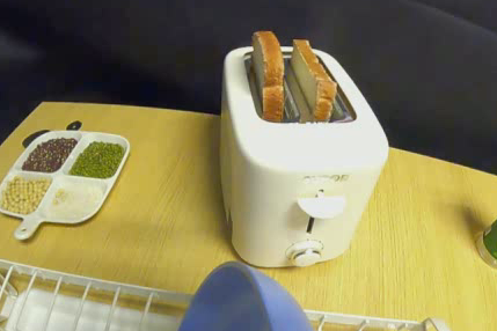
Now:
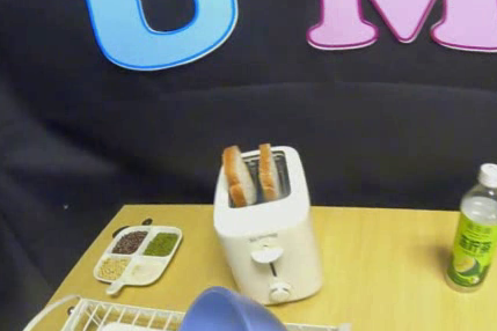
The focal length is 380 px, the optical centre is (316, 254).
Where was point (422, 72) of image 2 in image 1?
[487, 16]
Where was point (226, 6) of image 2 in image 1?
out of view
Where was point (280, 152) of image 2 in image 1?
[318, 56]
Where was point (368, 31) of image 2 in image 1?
out of view
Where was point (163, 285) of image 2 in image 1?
[103, 224]
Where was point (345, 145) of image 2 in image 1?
[366, 66]
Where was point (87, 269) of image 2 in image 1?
out of view
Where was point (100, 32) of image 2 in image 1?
out of view
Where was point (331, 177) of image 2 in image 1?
hidden
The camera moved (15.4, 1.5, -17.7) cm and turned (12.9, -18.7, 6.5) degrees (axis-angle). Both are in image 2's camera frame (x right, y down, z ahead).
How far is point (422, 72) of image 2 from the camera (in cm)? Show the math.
Match in image 1: (487, 16)
Lens distortion: too large to triangulate
Estimated depth ≈ 56.0 cm
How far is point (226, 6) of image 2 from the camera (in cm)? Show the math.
Match in image 1: out of view, so can't triangulate
Estimated depth ≈ 48.7 cm
